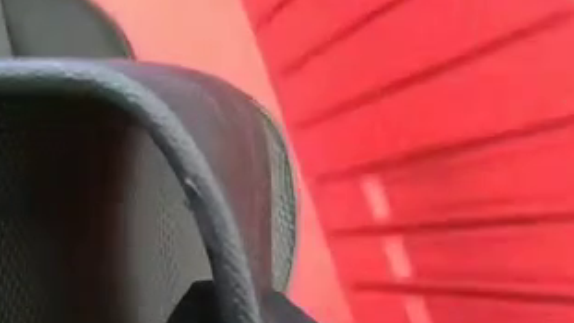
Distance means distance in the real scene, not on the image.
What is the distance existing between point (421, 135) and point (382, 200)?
4.7 centimetres

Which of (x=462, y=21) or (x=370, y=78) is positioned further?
(x=370, y=78)

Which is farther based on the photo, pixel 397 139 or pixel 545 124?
pixel 397 139

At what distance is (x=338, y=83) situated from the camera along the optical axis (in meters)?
0.301

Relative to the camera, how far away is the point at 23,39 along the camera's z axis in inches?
11.00

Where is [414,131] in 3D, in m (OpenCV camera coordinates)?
(0.053, -0.012, 0.269)

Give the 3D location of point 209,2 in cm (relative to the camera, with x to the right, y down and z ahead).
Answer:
(-4.7, -9.3, 35.5)

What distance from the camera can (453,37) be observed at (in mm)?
235

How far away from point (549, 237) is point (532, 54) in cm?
6.5

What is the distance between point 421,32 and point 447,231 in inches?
3.36

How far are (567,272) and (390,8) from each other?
4.78 inches

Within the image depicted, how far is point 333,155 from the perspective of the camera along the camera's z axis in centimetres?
32.3

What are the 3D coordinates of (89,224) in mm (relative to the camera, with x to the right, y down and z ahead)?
(-53, 17, 153)

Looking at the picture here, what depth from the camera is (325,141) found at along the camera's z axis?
1.061 feet

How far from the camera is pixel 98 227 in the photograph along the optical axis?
0.508 feet

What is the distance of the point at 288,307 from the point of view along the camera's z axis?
94 mm

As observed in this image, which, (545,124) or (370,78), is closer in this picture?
(545,124)

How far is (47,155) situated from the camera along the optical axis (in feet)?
0.464

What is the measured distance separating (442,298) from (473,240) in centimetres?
3.9

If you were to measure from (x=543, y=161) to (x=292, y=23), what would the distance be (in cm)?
14.8

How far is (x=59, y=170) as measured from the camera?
0.145 metres
